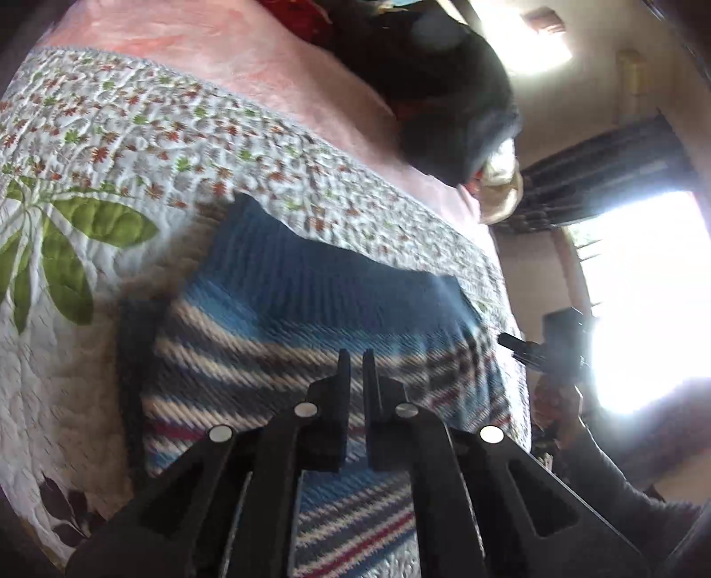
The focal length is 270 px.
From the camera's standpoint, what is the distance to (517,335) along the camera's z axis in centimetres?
72.0

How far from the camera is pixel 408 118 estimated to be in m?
0.425

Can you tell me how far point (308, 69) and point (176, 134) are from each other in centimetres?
29.3

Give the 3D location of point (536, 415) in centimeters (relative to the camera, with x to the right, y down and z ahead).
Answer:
(29.7, 20.4, 34.6)

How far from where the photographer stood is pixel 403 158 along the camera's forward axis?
450mm

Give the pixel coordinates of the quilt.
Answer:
(133,134)

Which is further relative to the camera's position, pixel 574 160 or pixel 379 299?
pixel 574 160

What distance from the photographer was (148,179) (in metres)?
0.121

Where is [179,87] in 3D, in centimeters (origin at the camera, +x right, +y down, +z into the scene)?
(-14.8, -17.0, 14.3)

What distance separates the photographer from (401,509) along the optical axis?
0.625 feet

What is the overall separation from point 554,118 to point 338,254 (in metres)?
2.748

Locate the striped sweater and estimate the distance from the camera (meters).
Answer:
[285,338], 0.160 meters

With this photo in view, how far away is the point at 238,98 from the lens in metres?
0.192

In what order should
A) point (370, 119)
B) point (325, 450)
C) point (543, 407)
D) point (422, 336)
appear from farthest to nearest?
point (370, 119) → point (543, 407) → point (422, 336) → point (325, 450)

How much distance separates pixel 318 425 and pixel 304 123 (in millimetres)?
295

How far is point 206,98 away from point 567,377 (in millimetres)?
549

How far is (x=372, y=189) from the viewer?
32.1 centimetres

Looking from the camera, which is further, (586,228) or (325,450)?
(586,228)

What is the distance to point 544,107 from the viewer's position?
4.935ft
